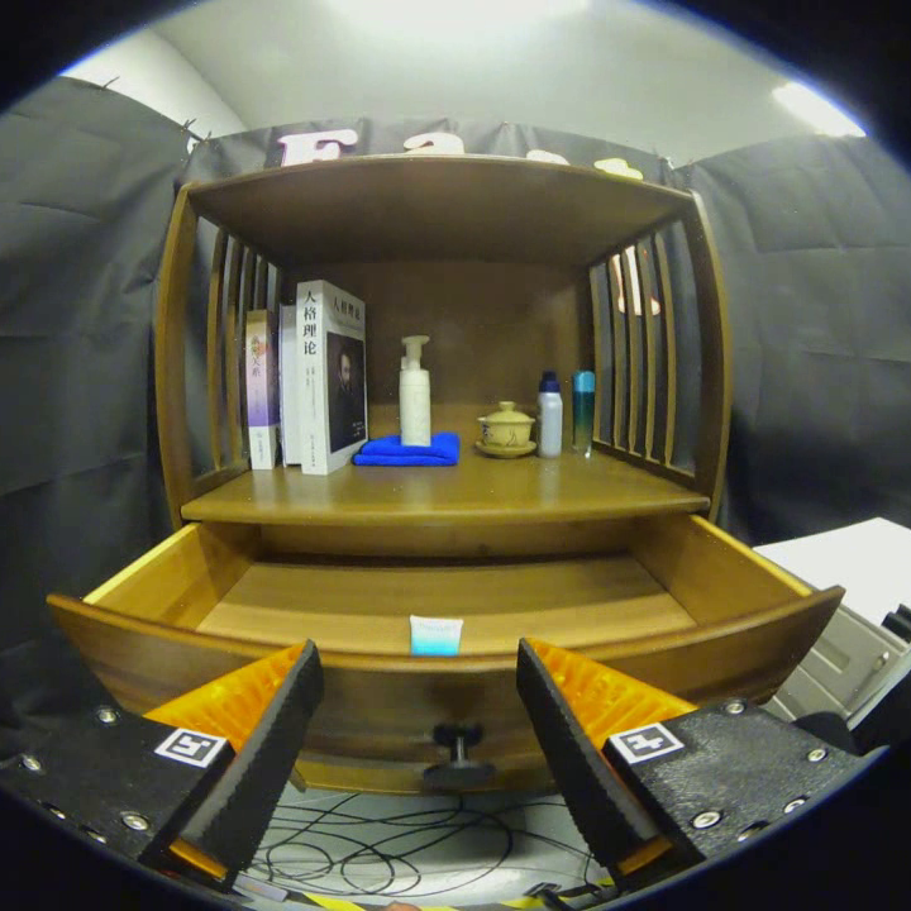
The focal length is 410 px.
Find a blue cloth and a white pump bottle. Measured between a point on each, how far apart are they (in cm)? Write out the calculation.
Blue cloth: at (384, 451), depth ≈ 55.2 cm
White pump bottle: at (411, 377), depth ≈ 56.9 cm
Gap across the image ≈ 12.6 cm
Depth gap = 56.9 − 55.2 = 1.7 cm
Distance = √(gap across the image² + depth gap²) = √(12.6² + 1.7²) = 12.7 cm
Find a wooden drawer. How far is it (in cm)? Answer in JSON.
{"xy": [676, 605], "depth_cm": 35.3}
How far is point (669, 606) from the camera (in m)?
0.353
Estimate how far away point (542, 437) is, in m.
0.573
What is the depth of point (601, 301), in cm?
59.9
